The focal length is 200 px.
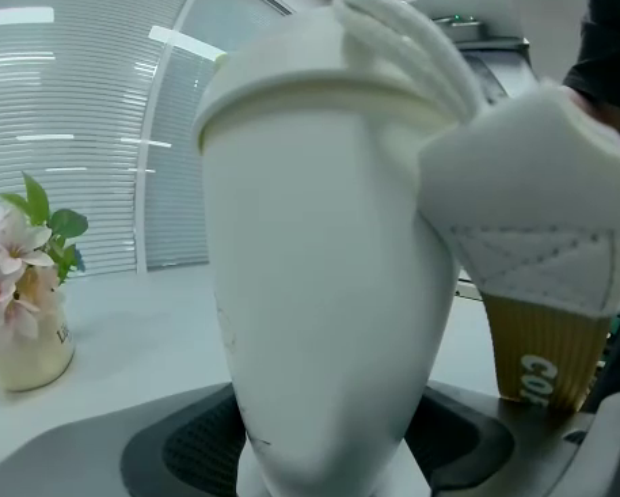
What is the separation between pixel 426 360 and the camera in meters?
0.07

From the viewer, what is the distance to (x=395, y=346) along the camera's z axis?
0.06 metres

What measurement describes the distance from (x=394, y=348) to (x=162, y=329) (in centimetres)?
34.0

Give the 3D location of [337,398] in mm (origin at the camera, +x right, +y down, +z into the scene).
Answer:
(10, 56, 63)

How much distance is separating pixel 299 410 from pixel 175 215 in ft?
2.99

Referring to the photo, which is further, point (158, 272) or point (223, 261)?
point (158, 272)

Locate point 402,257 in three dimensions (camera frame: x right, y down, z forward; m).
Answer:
(0.029, 0.002, 0.062)

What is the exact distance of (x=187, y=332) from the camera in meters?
0.27

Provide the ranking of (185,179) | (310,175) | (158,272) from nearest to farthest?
(310,175) < (158,272) < (185,179)

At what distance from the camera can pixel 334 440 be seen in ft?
0.22

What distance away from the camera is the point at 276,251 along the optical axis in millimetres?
63

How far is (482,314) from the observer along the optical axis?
0.36 metres

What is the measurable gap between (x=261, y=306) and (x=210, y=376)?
0.18 metres

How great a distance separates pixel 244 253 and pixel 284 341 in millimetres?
33

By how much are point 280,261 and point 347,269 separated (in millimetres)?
21

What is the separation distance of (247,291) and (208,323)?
0.951 feet

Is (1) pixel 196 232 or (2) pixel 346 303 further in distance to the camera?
(1) pixel 196 232

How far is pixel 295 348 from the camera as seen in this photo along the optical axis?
2.50 inches

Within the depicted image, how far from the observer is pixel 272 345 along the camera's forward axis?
0.217ft

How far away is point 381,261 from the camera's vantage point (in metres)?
0.06

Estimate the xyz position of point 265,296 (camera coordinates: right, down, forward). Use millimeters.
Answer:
(-15, 16, 66)

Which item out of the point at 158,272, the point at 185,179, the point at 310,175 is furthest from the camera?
the point at 185,179
